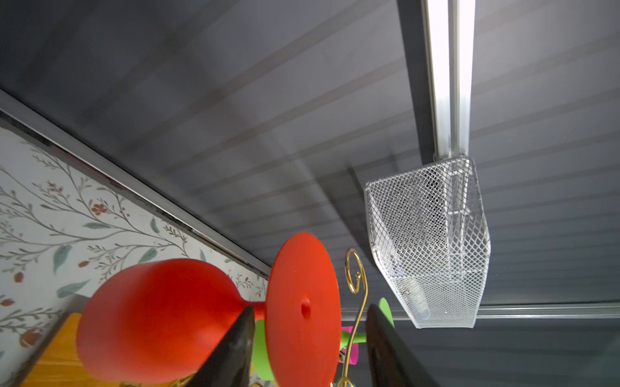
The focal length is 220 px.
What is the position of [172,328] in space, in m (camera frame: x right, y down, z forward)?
(-0.082, 0.075, 0.129)

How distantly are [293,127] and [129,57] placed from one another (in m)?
0.185

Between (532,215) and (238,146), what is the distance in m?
0.484

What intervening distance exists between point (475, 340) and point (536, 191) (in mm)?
650

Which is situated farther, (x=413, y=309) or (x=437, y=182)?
(x=413, y=309)

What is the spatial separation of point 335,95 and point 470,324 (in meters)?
0.463

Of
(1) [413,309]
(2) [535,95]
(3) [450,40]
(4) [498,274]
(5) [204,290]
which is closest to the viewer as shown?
(5) [204,290]

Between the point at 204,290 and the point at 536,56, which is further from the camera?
the point at 536,56

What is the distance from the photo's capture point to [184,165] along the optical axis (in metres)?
0.351

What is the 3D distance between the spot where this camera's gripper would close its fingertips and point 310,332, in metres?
0.020

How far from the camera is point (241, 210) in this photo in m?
0.436

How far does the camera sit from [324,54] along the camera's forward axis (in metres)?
0.212

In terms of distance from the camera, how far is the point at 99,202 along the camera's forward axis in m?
0.314

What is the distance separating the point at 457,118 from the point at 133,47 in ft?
1.094

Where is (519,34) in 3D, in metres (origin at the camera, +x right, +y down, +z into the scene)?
(0.181, -0.129, 0.188)

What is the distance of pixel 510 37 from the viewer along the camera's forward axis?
0.190 m

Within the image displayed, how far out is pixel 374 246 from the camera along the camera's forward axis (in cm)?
23.4

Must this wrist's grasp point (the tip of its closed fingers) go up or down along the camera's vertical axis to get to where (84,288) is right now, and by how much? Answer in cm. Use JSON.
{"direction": "down", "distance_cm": 6.3}

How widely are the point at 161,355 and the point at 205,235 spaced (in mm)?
359

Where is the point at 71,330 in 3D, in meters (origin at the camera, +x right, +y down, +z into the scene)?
(-0.276, 0.147, 0.250)

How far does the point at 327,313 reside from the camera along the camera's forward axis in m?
0.127

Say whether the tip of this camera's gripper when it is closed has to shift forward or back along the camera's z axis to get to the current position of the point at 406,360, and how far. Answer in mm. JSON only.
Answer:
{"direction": "back", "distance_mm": 30}

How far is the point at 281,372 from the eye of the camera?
8.5 centimetres

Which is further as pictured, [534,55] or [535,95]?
[535,95]

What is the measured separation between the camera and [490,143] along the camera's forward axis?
10.59 inches

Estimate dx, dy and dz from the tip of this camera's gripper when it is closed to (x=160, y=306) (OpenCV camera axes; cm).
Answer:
(-9.0, 1.3, 3.8)

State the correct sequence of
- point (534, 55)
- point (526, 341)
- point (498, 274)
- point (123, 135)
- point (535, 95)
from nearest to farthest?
1. point (534, 55)
2. point (535, 95)
3. point (123, 135)
4. point (498, 274)
5. point (526, 341)
